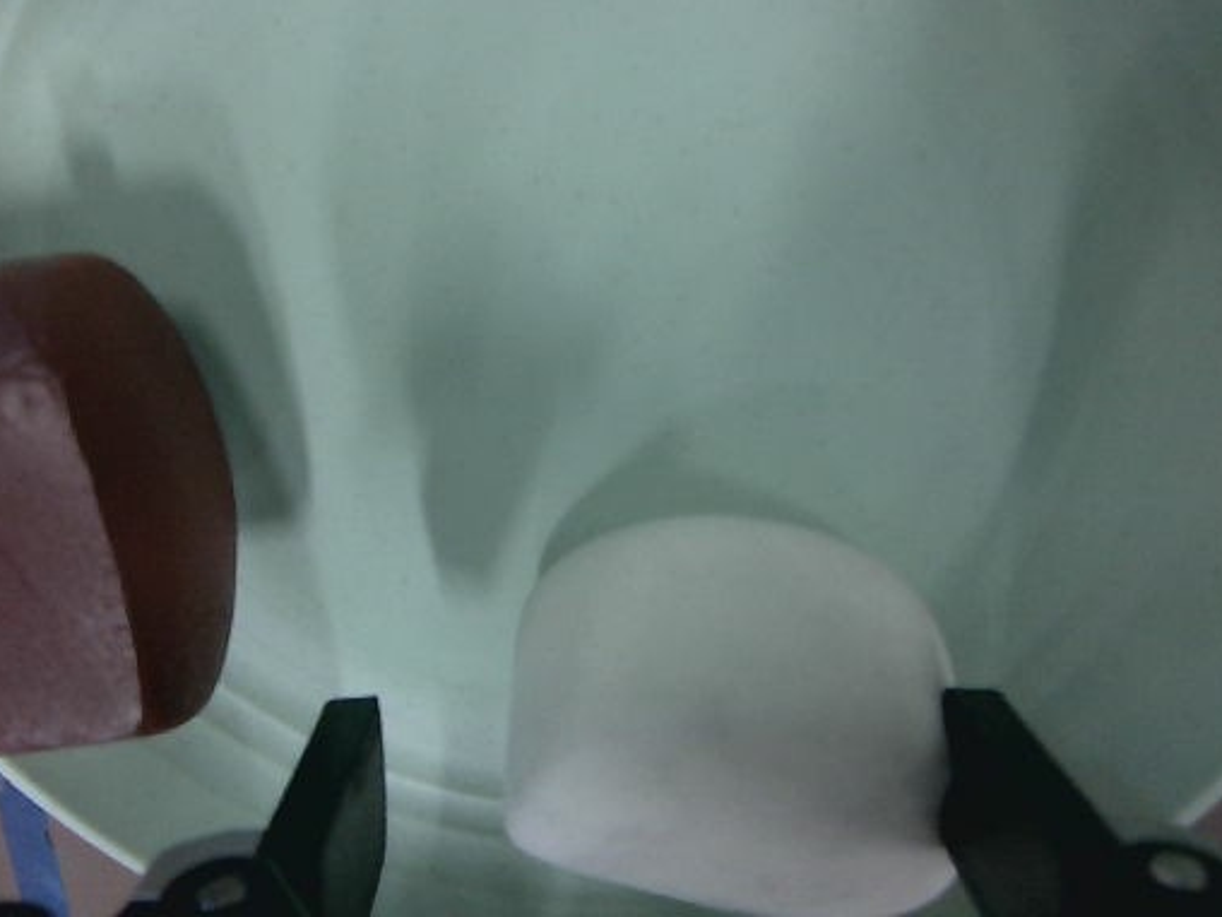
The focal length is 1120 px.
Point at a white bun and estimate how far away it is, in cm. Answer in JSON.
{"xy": [718, 711], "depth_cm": 13.6}
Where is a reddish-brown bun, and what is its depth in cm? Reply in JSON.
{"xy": [20, 497], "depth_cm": 12.3}
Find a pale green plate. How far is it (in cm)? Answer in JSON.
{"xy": [633, 123], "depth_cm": 13.6}
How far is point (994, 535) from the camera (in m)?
0.150
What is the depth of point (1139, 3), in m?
0.115
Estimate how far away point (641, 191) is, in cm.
14.0
